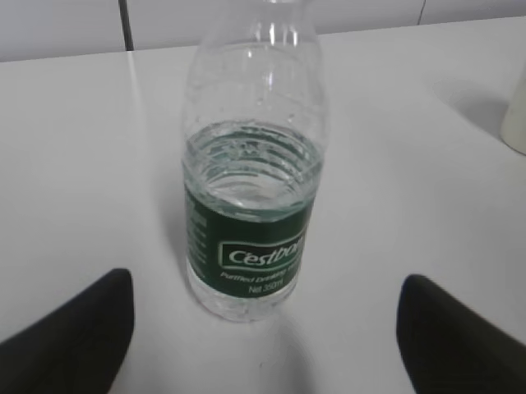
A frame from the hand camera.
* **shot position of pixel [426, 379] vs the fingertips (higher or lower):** lower
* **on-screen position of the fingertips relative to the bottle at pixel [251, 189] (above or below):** below
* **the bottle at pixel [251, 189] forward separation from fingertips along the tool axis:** 0.041 m
